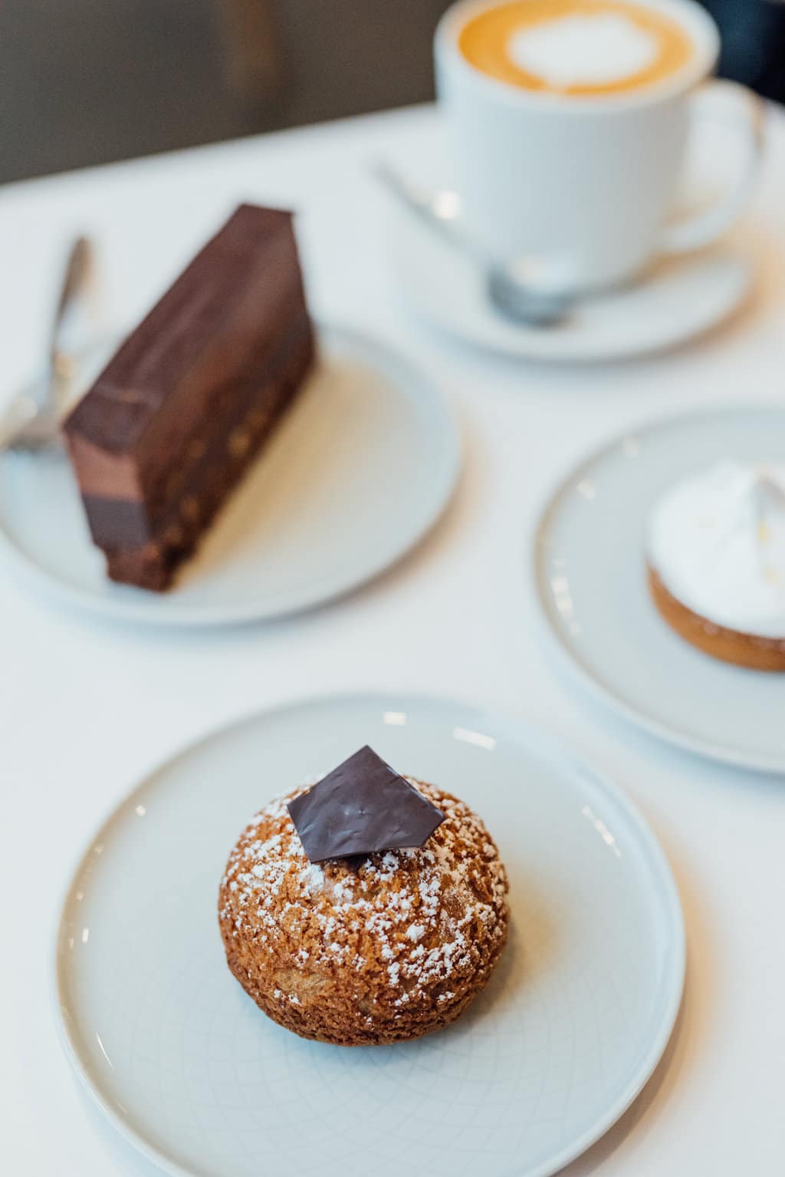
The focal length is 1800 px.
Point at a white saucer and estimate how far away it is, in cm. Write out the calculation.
Pixel: (591, 323)
Endpoints: (401, 291), (729, 312)
Span in pixels = √((729 - 401)² + (312 - 291)²) = 329 px
Real span ≈ 12.4 cm
Depth = focal length · real span / span in pixels = 1800 · 12.4 / 329 = 67.8 cm
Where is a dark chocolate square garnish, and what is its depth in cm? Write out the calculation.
Pixel: (362, 811)
Endpoints: (291, 817), (440, 810)
Span in pixels = √((440 - 291)² + (817 - 810)²) = 149 px
Real span ≈ 3.8 cm
Depth = focal length · real span / span in pixels = 1800 · 3.8 / 149 = 45.9 cm
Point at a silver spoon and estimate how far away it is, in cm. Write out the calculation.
Pixel: (498, 279)
Endpoints: (376, 163), (560, 319)
Span in pixels = √((560 - 376)² + (319 - 163)²) = 241 px
Real span ≈ 9.1 cm
Depth = focal length · real span / span in pixels = 1800 · 9.1 / 241 = 68.0 cm
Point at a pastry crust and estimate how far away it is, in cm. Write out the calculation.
Pixel: (364, 928)
Endpoints: (224, 937), (507, 918)
Span in pixels = √((507 - 224)² + (937 - 918)²) = 284 px
Real span ≈ 7.4 cm
Depth = focal length · real span / span in pixels = 1800 · 7.4 / 284 = 46.9 cm
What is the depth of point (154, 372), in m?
0.57
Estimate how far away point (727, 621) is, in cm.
53.7
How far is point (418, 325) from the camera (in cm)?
68.9
